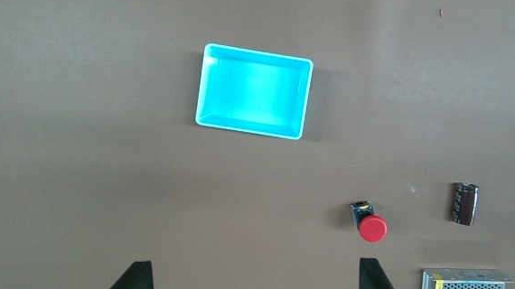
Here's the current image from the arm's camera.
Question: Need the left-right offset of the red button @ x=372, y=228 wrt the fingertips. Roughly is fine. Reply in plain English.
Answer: The side offset from the fingertips to the red button @ x=372, y=228 works out to 0.14 m to the right.

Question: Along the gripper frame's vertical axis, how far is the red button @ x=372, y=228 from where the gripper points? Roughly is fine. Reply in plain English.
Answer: The up/down offset of the red button @ x=372, y=228 from the tool axis, in gripper coordinates, is 0.09 m down.

